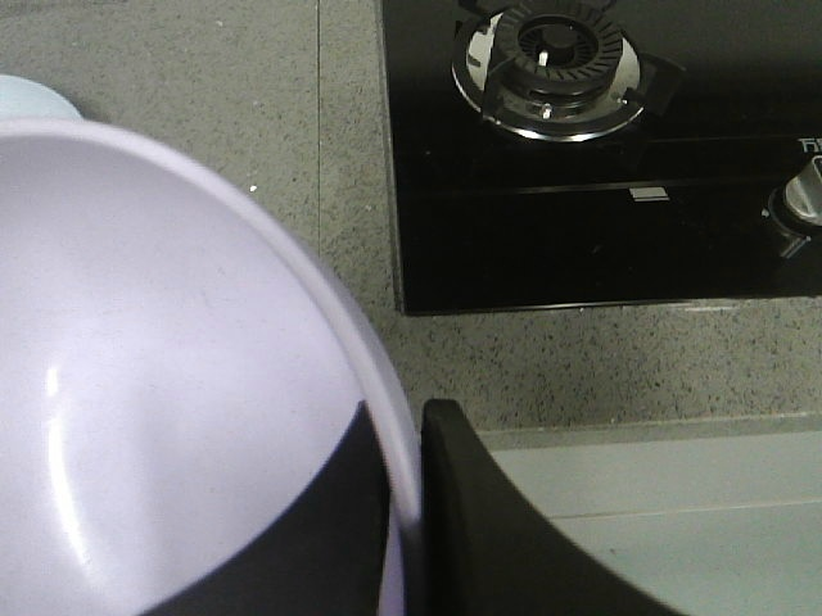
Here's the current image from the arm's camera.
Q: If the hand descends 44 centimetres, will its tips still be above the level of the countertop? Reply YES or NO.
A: NO
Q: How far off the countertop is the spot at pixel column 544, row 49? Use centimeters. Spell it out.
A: three centimetres
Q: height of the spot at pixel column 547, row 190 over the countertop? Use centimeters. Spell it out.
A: zero centimetres
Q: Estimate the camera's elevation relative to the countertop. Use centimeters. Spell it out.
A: thirty-eight centimetres
